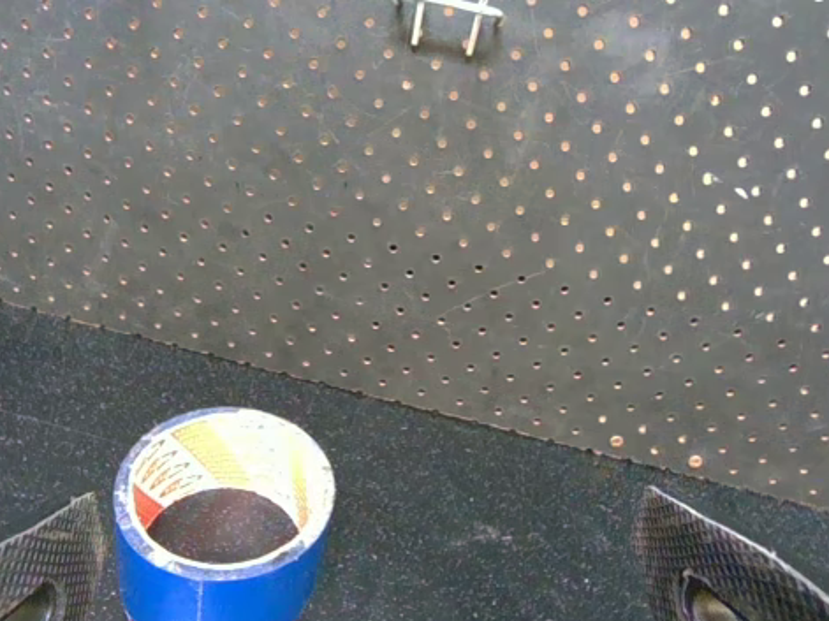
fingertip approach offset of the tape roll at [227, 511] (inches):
5.1
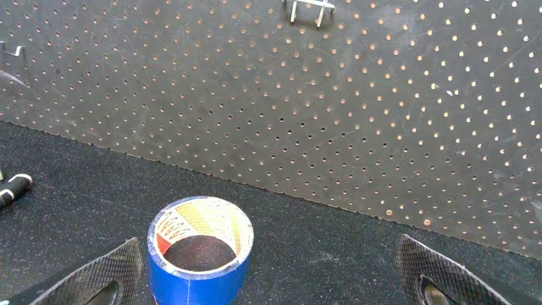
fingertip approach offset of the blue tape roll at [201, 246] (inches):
5.1
